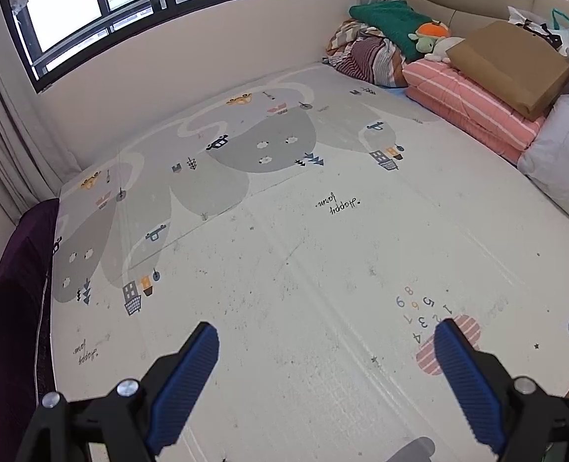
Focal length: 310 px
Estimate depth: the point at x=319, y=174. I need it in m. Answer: About 0.863 metres from the camera.
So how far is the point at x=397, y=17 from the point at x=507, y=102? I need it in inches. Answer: Just about 28.9 inches.
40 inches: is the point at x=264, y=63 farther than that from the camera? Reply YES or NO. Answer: YES
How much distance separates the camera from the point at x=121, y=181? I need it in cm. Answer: Approximately 108.1 centimetres.
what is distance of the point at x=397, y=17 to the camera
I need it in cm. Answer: Close to 109.6 centimetres.
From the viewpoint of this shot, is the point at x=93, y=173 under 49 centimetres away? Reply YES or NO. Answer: NO
